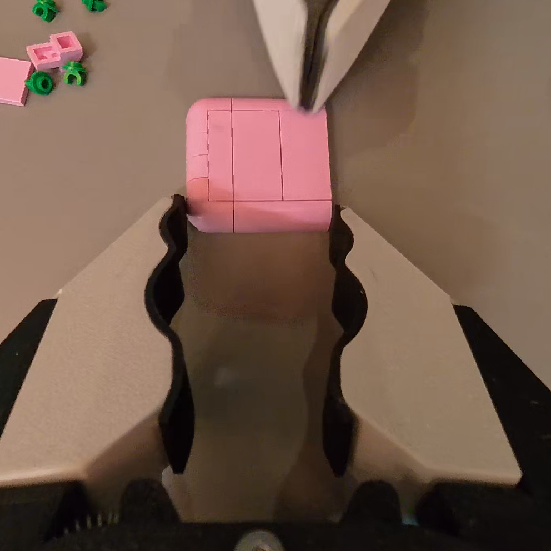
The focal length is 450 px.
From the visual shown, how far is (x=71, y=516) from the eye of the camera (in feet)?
0.199

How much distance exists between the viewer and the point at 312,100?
0.459 feet

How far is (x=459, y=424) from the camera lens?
0.071 meters

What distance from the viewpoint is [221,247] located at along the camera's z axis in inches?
5.91

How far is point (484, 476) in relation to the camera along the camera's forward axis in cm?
6.5

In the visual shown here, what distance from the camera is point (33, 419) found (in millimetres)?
70

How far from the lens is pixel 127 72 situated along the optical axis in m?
0.157

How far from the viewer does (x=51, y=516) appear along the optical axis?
0.059m

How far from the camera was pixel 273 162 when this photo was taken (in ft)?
0.483
